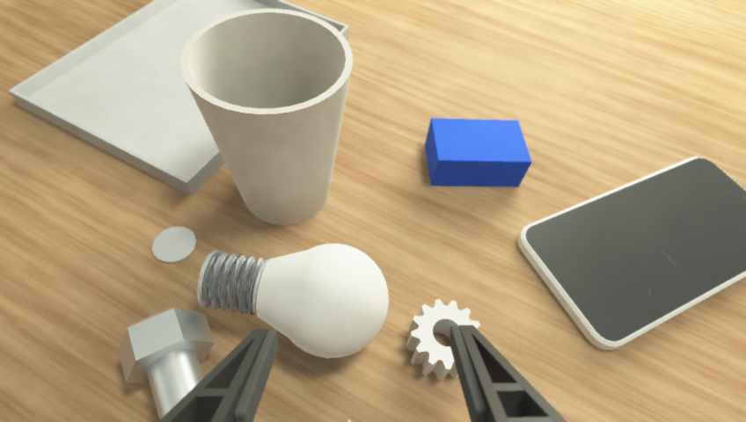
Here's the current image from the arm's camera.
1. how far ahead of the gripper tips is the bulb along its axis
0.048 m
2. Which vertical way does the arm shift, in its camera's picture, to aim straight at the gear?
Down
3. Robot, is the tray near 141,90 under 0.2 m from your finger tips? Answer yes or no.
No
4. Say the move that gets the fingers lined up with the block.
Right 0.061 m and up 0.028 m
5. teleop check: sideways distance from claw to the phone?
Right 0.149 m
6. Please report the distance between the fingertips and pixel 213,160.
0.171 m
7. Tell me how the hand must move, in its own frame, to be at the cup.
Left 0.049 m, up 0.071 m and forward 0.128 m
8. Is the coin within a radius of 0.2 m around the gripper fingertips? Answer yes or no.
Yes
